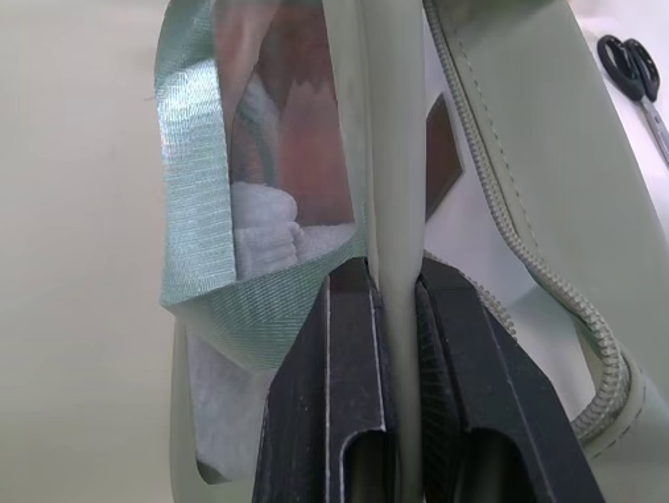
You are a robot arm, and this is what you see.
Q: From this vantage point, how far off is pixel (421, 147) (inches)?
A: 3.5 in from the camera.
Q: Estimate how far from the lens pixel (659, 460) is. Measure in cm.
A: Pixel (659, 460) sits about 9.3 cm away.
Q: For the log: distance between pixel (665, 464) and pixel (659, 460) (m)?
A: Just about 0.002 m.
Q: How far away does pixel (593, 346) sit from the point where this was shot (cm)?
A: It's roughly 9.3 cm from the lens.
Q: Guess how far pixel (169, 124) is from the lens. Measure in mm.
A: Its depth is about 160 mm.
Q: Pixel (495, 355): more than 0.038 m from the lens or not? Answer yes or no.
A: Yes
